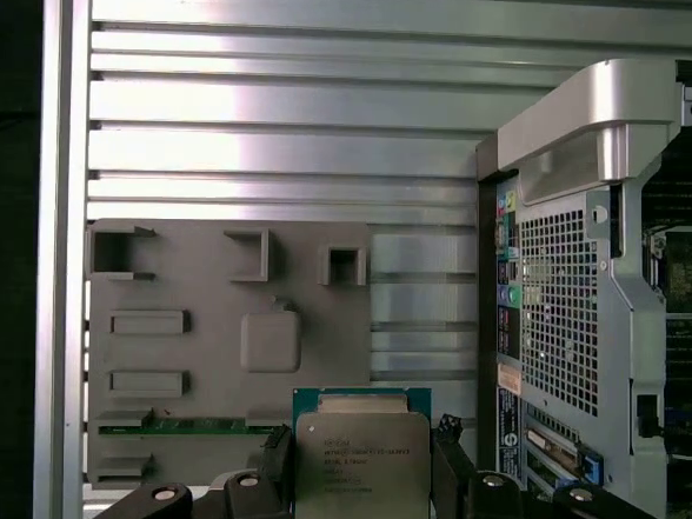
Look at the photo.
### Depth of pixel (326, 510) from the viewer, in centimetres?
14.5

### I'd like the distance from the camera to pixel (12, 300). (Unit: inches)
44.6

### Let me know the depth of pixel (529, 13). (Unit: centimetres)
39.4

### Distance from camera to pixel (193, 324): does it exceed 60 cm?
No

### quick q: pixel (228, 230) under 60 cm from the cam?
Yes

